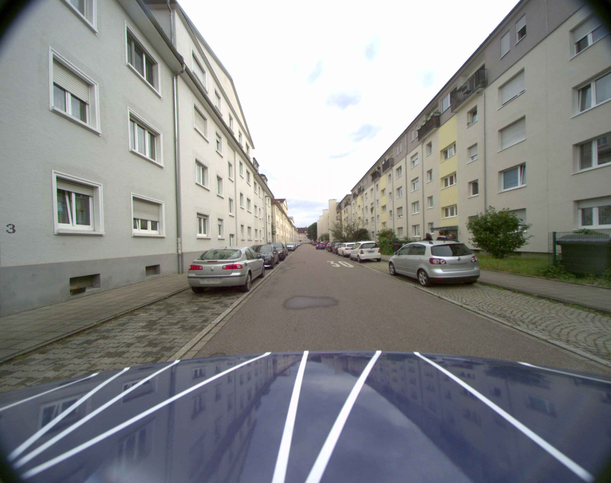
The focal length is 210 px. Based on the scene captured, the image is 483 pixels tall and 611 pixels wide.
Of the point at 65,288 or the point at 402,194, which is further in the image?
the point at 402,194

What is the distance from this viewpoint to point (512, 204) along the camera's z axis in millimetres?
13439

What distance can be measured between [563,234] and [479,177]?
22.4 feet

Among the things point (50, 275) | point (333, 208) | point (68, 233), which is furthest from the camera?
point (333, 208)

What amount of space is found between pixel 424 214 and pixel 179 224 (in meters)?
23.0

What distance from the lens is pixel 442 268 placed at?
267 inches

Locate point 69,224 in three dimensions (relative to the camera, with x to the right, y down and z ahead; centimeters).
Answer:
(-657, -54, 593)

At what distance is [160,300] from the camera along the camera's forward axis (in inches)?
246

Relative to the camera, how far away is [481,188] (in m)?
15.7

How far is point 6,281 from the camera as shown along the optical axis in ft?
14.6

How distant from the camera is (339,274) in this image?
439 inches

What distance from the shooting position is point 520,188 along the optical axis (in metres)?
13.2

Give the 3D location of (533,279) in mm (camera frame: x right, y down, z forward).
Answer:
(8018, 1256, 7575)

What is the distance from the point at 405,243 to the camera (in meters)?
21.6

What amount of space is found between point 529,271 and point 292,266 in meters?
11.3

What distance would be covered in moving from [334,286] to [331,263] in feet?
28.8

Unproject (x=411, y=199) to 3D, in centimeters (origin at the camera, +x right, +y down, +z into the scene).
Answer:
(1277, -540, 2620)

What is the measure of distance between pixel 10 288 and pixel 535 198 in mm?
20865

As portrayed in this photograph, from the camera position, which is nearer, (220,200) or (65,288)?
(65,288)

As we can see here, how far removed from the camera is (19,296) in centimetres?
464

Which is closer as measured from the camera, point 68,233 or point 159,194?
point 68,233

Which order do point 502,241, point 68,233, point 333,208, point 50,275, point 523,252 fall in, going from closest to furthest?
point 50,275, point 68,233, point 502,241, point 523,252, point 333,208

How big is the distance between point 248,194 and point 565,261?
2288cm
